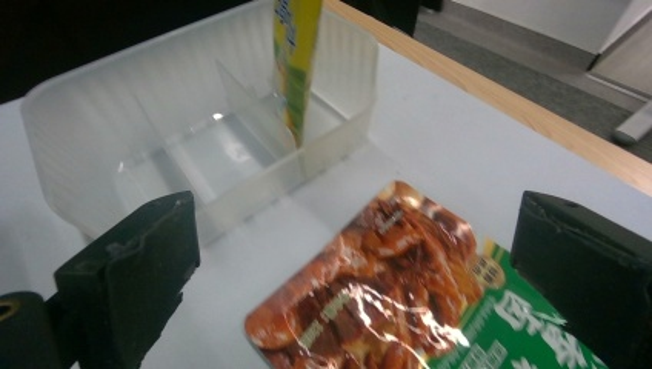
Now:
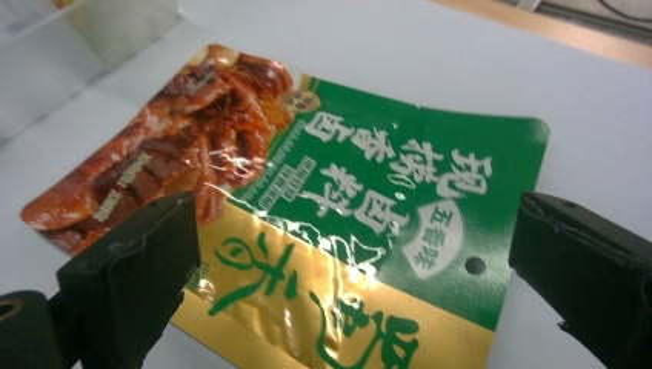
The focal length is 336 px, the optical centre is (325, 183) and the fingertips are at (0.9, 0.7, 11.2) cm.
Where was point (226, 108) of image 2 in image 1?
[418, 262]
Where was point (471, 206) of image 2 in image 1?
out of view
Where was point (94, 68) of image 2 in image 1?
[296, 181]
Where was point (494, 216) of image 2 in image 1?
out of view
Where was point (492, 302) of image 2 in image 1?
out of view
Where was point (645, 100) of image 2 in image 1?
out of view
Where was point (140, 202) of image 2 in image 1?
[340, 342]
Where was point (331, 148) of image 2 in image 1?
[521, 339]
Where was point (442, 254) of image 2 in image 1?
out of view
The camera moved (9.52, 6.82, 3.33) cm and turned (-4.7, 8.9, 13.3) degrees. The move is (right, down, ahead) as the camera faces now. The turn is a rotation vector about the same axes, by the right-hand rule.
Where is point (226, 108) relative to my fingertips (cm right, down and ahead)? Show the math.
In image 1: (418, 262)
Lens distortion: small
Corrected for the turn = (418, 262) rotated by (4.7, -8.9, -13.3) degrees = (375, 215)
Parallax in x = 375 - 226 = 149 px
Pixels from centre = 375 - 325 = 50 px
Depth = (focal length × move right - pixels from centre × move ahead) / parallax = (336 × 9.52 - 50 × 3.33) / 149 = (3198.72 - 166.5) / 149 = 3032.22 / 149 = 20.4 cm
Right of the camera = (x - centre x) × depth / focal length = (226 - 325) × 20.4 / 336 = -6.0 cm
Down from the camera = (y - centre y) × depth / focal length = (108 - 183) × 20.4 / 336 = -4.6 cm
Offset = (right, down, depth) - fingertips = (-6.0, -4.6, 20.4) - (0.9, 0.7, 11.2) = (-6.9, -5.3, 9.2) cm
Between the fingers? no
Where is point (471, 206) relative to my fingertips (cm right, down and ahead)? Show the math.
In image 1: out of view, so can't triangulate
Estimated depth ≈ 15.5 cm
Right of the camera = (x - centre x) × depth / focal length = (471 - 325) × 15.5 / 336 = 6.7 cm
Down from the camera = (y - centre y) × depth / focal length = (206 - 183) × 15.5 / 336 = 1.1 cm
Offset = (right, down, depth) - fingertips = (6.7, 1.1, 15.5) - (0.9, 0.7, 11.2) = (5.8, 0.4, 4.3) cm
Between the fingers? no
